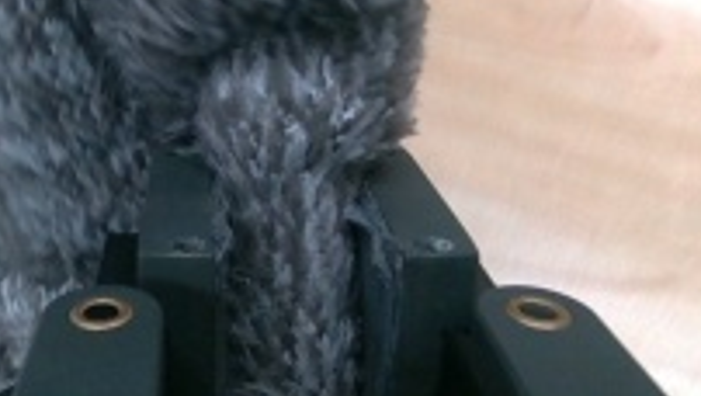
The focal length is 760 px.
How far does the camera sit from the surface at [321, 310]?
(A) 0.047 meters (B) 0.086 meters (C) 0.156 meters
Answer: (B) 0.086 meters
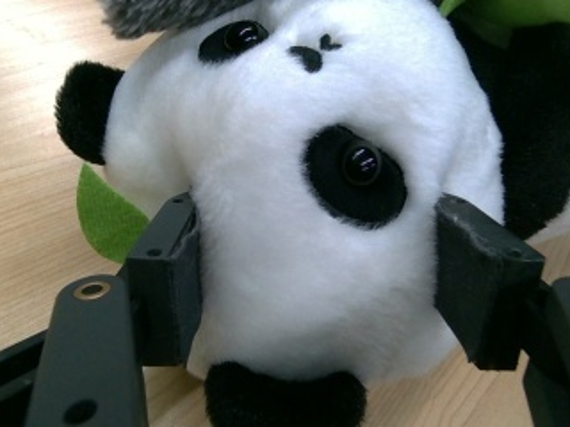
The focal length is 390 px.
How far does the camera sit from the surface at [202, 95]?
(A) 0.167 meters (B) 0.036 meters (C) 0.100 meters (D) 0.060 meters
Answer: (C) 0.100 meters
